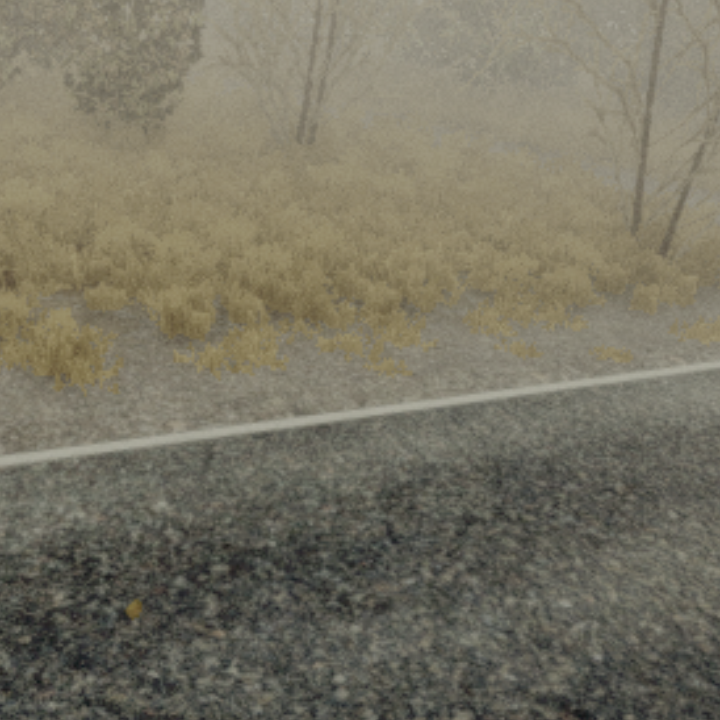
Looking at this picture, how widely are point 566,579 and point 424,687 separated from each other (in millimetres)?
1516

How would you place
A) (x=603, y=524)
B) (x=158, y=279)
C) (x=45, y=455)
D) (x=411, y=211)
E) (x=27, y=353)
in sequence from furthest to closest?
(x=411, y=211) > (x=158, y=279) > (x=27, y=353) > (x=603, y=524) > (x=45, y=455)

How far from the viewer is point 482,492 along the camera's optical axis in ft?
20.4

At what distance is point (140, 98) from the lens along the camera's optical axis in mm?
15606

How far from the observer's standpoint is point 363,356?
28.7 ft

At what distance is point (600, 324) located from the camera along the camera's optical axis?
1094 cm

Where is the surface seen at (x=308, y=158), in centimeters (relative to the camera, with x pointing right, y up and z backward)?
(-108, 358, -1674)

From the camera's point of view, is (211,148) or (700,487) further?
(211,148)

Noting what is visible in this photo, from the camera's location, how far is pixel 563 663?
15.0ft

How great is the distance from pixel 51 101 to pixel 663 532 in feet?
53.3

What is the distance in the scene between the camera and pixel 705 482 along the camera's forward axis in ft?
22.9

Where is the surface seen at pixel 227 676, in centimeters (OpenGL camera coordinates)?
(-65, -157, -394)

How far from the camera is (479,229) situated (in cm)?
1363

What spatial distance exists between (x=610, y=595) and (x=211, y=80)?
19284 millimetres

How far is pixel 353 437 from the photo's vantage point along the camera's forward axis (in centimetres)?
675

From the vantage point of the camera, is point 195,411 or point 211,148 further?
point 211,148

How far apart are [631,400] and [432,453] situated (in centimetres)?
260

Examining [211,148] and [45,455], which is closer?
[45,455]

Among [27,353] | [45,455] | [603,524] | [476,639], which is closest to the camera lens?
[476,639]

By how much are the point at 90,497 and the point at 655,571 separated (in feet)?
12.1

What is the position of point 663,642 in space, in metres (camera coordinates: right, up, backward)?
(1.71, -1.63, -4.92)

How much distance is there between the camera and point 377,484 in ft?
19.9

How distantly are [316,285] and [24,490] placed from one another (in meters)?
4.77
